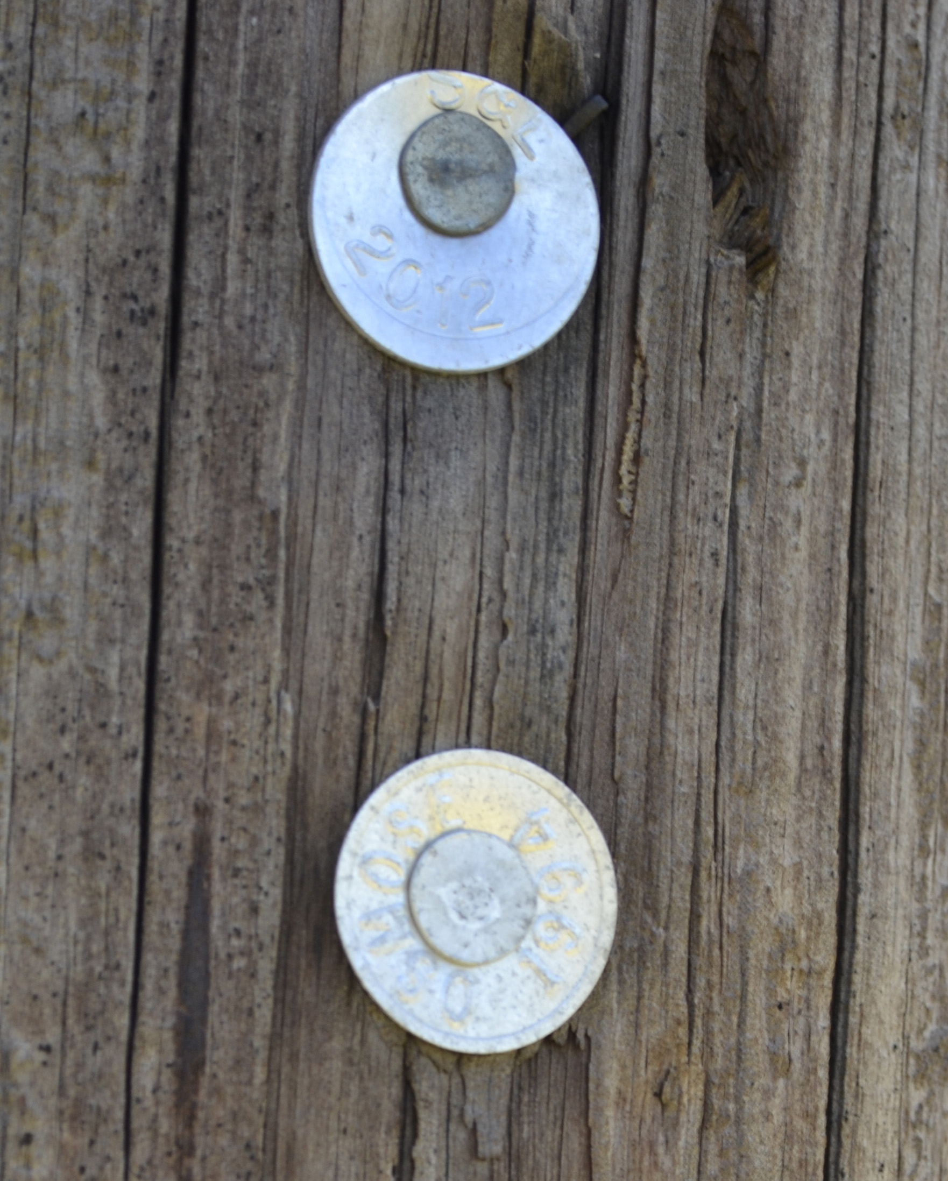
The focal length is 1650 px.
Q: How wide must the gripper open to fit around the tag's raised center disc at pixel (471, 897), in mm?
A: 13 mm
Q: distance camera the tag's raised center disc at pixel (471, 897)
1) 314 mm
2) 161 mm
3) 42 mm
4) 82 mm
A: 2) 161 mm
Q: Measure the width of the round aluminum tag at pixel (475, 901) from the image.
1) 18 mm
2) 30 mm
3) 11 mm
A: 2) 30 mm
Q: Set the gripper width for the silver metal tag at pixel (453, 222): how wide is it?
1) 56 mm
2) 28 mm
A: 2) 28 mm
